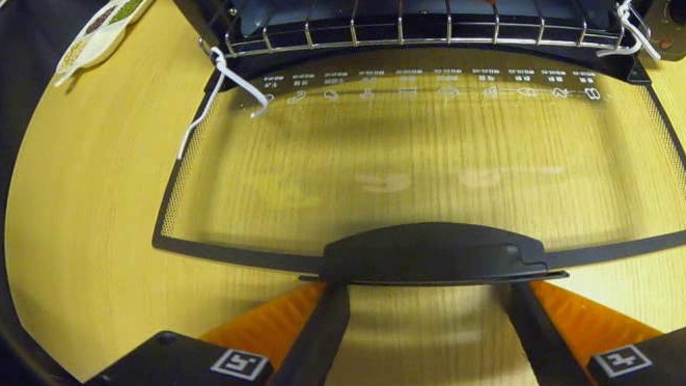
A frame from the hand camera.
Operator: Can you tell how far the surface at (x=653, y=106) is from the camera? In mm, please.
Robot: 138mm
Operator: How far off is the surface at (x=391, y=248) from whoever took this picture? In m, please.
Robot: 0.121m
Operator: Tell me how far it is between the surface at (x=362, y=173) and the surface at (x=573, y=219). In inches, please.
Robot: 4.3in
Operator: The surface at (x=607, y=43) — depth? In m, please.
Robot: 0.122m
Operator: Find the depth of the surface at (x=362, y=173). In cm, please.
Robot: 17.4cm
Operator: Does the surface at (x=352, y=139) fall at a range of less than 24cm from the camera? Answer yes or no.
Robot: Yes
